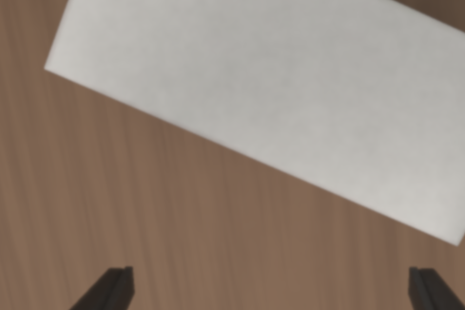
For the fingers to line up with the spot at x=125, y=116, the hand should shift 0.048 metres left.
The in-plane displacement between the gripper axis and the block at x=292, y=65 amounts to 0.005 metres right and 0.056 metres up.
In the wrist camera frame, the gripper points at the spot at x=163, y=168 by going up.
The z-distance from the camera to the spot at x=163, y=168 is 0.203 metres.
The left/right displacement of the spot at x=163, y=168 relative to the tool tip is 0.036 metres left.
